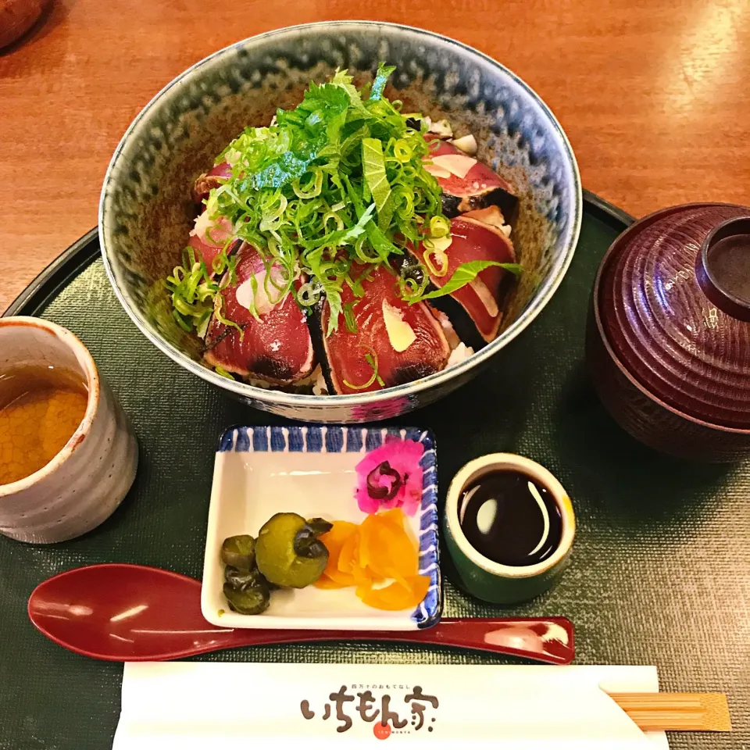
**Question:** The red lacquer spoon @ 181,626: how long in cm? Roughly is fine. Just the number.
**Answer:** 20

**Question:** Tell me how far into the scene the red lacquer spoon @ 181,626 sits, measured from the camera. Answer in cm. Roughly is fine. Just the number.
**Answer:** 36

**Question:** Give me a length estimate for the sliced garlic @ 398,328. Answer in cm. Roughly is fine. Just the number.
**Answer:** 2

